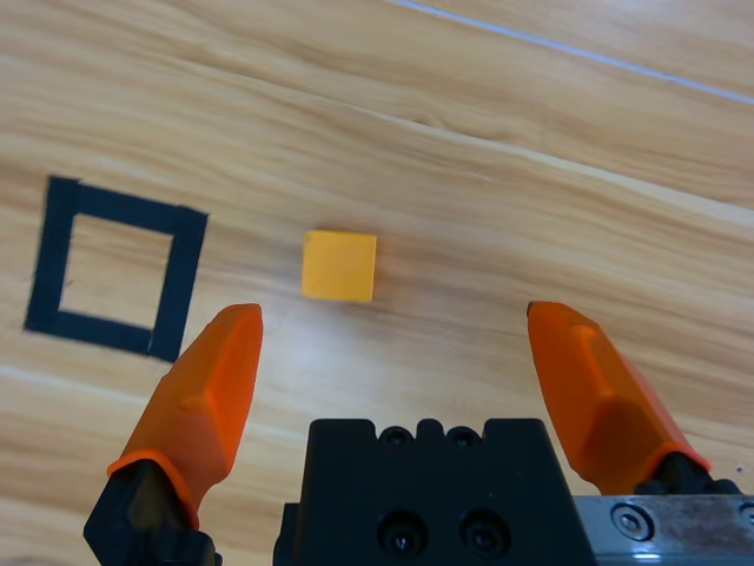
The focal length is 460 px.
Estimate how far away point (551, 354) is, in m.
0.129
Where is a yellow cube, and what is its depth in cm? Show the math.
Location: (338, 258)
Endpoints: (303, 263), (373, 268)
Apparent span = √((373 - 303)² + (268 - 263)²) = 70 px
Real span ≈ 4.0 cm
Depth = focal length × real span / apparent span = 460 × 4.0 / 70 = 26.3 cm
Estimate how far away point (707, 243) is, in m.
0.305
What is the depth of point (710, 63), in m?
0.290
